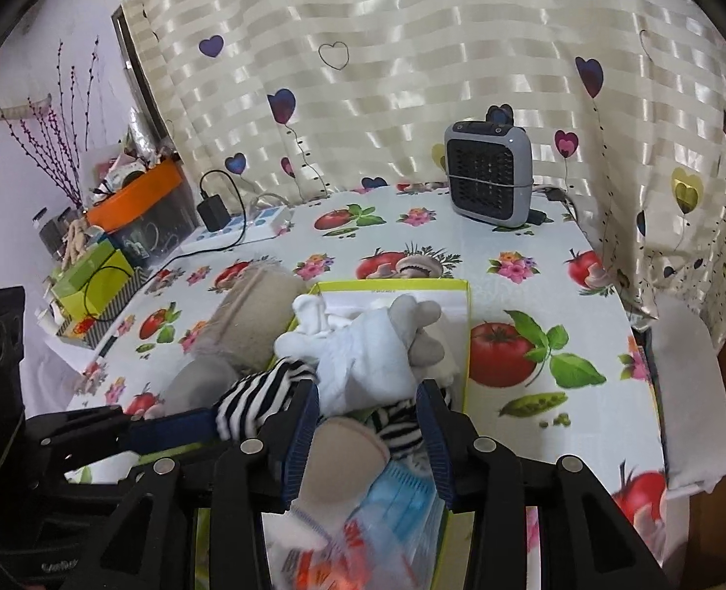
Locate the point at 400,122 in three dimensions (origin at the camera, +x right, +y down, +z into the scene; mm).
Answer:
(61, -283, 435)

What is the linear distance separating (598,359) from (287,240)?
449 mm

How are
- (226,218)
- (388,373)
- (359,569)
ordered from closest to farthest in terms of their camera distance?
(359,569)
(388,373)
(226,218)

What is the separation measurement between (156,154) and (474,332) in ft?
2.50

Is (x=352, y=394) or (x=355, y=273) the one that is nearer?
(x=352, y=394)

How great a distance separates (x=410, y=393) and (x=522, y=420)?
9.0cm

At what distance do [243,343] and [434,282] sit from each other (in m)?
0.17

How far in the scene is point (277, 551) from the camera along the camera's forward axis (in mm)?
119

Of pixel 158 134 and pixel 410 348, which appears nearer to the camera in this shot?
pixel 410 348

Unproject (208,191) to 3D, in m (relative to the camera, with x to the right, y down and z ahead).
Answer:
(-0.374, -0.258, 0.636)

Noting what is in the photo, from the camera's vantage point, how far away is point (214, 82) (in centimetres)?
41.6

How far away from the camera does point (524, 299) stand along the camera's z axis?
261 mm

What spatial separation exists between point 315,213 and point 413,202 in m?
0.18

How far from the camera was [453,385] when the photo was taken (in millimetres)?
200

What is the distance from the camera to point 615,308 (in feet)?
0.69

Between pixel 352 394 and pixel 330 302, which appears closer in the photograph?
pixel 352 394

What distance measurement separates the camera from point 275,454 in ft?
0.24

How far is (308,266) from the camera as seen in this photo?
39.4 cm

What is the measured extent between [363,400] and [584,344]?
0.634 ft

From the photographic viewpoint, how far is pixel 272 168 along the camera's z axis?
0.56 meters

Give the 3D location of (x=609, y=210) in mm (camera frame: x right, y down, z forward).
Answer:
(407, -149, 362)

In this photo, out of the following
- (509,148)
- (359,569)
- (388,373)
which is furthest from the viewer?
(509,148)

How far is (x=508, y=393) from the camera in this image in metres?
0.20
